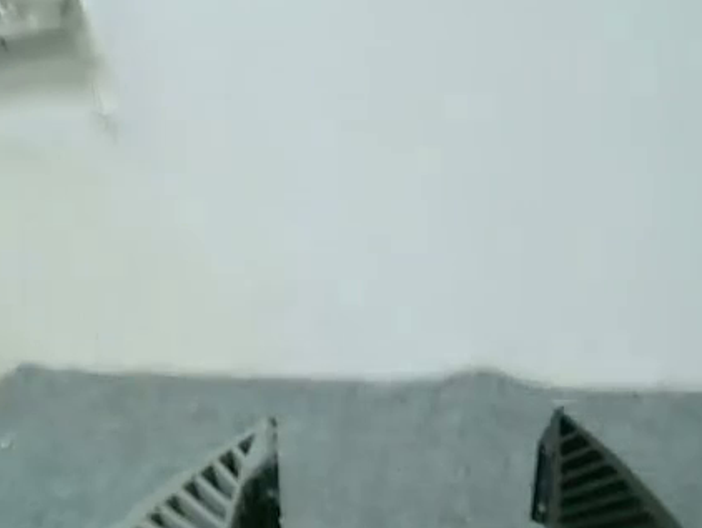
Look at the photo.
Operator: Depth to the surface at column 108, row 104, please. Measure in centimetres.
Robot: 47.9
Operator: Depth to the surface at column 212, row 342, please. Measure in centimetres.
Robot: 52.4
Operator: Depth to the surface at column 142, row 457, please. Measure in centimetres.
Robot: 44.1
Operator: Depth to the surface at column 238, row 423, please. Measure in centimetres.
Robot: 46.1
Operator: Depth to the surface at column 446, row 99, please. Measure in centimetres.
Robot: 41.3
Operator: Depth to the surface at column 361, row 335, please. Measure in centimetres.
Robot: 48.3
